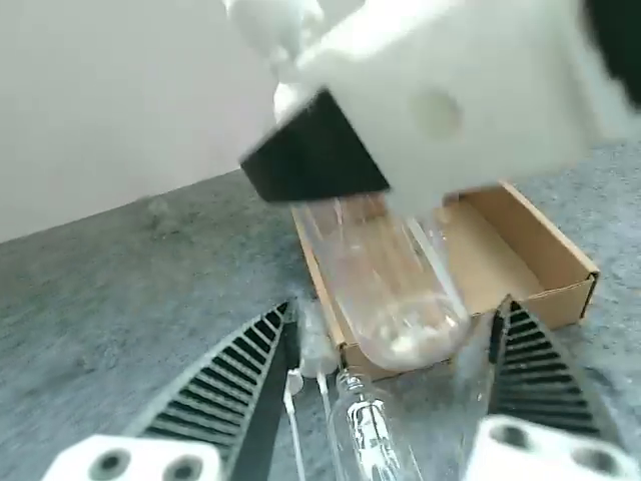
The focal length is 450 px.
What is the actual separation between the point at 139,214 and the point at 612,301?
0.397 m

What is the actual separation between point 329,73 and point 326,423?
0.695ft

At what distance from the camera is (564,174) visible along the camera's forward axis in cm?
39.2

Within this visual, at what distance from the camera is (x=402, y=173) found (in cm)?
9.2

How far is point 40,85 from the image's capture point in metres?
0.386

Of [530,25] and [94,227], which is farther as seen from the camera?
[94,227]

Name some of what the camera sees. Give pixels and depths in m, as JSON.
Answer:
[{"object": "pale wall", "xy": [120, 100], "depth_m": 0.412}]

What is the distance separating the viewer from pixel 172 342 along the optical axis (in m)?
0.313

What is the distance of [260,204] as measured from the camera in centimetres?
42.6

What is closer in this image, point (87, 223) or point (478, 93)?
point (478, 93)

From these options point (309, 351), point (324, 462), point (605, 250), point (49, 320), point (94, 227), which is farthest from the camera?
point (94, 227)

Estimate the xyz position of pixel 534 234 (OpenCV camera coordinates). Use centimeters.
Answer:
(14.0, -0.3, 29.7)

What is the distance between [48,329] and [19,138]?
0.180 m

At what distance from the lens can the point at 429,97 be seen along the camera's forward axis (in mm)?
77

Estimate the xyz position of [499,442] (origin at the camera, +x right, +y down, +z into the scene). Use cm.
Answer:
(3.0, 3.4, 7.6)

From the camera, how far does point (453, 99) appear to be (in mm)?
74

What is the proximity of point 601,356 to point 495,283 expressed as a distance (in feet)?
0.245

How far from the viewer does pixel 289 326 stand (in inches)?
4.81
